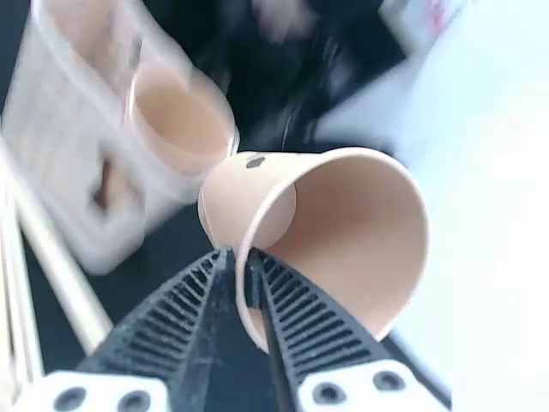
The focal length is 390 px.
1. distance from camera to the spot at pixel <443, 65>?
About 47.0 in.
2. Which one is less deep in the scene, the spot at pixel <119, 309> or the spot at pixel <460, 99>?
The spot at pixel <119, 309>.
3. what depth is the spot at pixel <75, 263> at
About 13.2 in.
